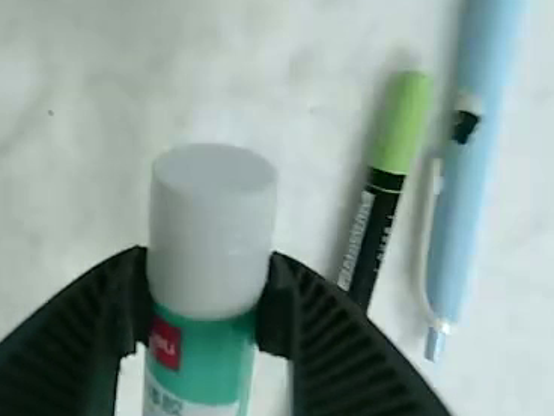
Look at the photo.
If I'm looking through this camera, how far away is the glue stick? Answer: Looks like 116 mm.
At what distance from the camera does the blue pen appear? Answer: It's about 183 mm away.
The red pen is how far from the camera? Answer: I can't tell, because I don't see any red pen.
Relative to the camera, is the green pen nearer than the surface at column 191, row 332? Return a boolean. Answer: false
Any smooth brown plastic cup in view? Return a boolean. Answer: false
